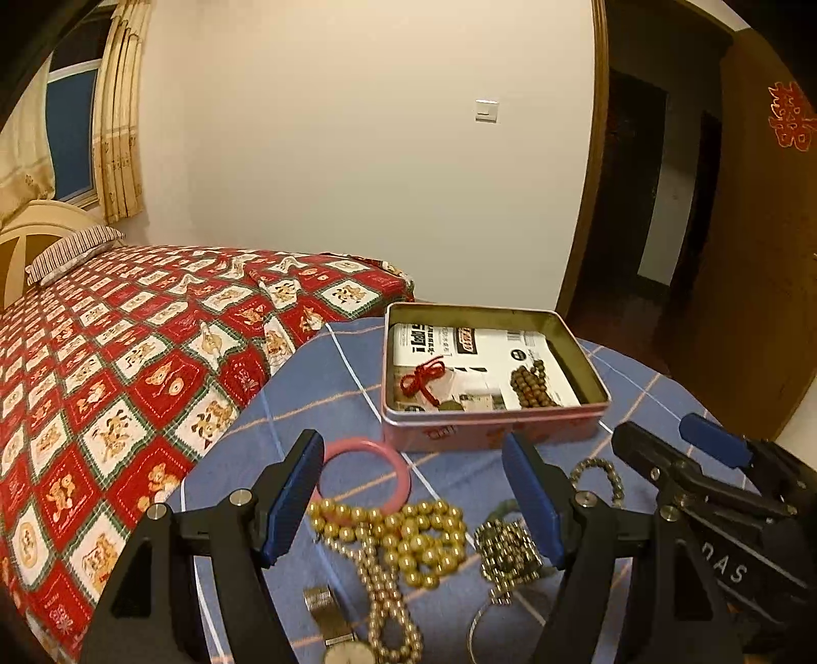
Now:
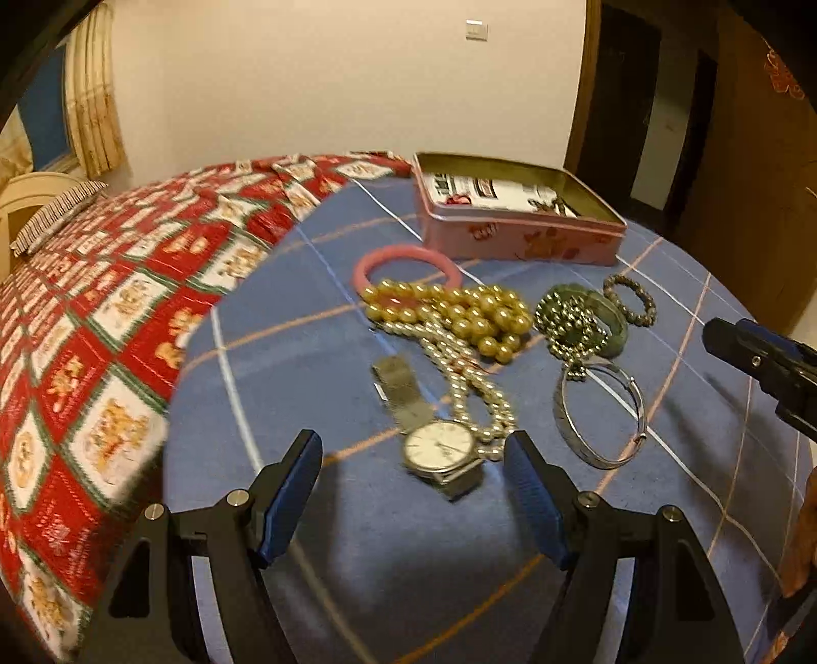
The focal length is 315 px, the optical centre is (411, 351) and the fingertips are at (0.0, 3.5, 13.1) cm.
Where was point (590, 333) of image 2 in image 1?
[520, 568]
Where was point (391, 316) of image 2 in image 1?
[331, 533]
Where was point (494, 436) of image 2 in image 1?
[400, 657]
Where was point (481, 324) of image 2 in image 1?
[407, 562]
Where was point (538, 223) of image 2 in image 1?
[501, 420]
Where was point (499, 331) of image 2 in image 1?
[427, 565]
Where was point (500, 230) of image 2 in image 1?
[458, 430]
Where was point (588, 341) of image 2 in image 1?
[518, 573]
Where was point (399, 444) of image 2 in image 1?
[322, 651]
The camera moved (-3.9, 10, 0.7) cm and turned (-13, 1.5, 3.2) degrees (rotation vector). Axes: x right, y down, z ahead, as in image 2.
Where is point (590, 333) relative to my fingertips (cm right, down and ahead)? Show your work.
Match in image 1: (520, 568)
Lens distortion: too large to triangulate
Estimated depth ≈ 16.7 cm
Right of the camera ≈ 10.7 cm
Down from the camera ≈ -1.1 cm
Offset = (right, down, depth) - fingertips = (10.7, -1.1, 16.7) - (0.0, 3.5, 13.1) = (10.7, -4.6, 3.6) cm
Between the fingers? no
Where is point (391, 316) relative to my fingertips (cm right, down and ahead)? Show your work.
Match in image 1: (331, 533)
Lens distortion: too large to triangulate
Estimated depth ≈ 18.9 cm
Right of the camera = (x - centre x) × depth / focal length = (391 - 411) × 18.9 / 315 = -1.2 cm
Down from the camera = (y - centre y) × depth / focal length = (316 - 351) × 18.9 / 315 = -2.1 cm
Offset = (right, down, depth) - fingertips = (-1.2, -2.1, 18.9) - (0.0, 3.5, 13.1) = (-1.2, -5.6, 5.8) cm
Between the fingers? no
